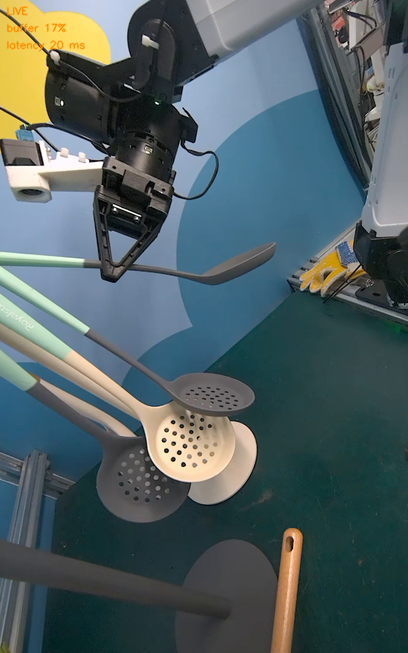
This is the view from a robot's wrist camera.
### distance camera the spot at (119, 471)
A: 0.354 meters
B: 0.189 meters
A: 0.354 meters

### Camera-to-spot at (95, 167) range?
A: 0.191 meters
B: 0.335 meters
B: 0.335 meters

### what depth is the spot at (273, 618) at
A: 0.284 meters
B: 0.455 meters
A: 0.284 meters

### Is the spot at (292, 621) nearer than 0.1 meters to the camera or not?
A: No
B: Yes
A: No

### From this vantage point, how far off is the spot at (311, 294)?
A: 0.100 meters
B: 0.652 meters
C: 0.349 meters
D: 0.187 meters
B: 0.652 meters

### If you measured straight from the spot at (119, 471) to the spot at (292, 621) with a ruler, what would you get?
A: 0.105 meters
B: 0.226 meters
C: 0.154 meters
B: 0.226 meters

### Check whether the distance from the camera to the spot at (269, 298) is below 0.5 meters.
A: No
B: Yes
A: No

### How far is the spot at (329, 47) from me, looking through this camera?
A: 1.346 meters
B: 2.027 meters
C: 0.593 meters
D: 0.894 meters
C: 0.593 meters

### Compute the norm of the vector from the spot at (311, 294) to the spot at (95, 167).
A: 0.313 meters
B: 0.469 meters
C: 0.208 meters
B: 0.469 meters

